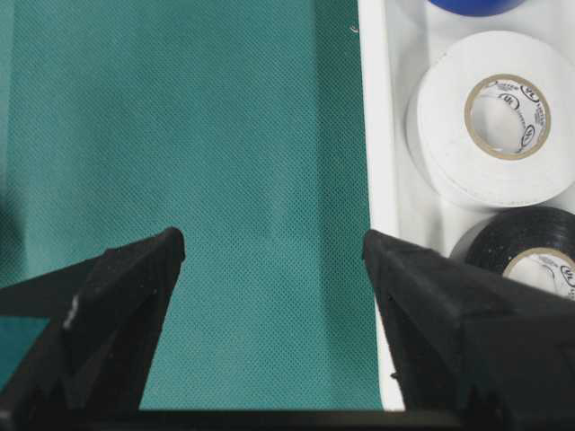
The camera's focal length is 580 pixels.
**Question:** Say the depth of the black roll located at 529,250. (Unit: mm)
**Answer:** About 234 mm from the camera.

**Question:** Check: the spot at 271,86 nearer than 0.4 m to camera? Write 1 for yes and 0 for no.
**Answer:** 1

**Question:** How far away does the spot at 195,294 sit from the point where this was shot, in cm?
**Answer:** Approximately 24.2 cm.

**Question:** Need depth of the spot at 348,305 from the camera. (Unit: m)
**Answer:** 0.247 m from the camera.

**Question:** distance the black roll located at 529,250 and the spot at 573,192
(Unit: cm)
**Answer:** Straight line: 4.8 cm.

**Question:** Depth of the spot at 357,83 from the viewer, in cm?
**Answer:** Looks like 26.2 cm.

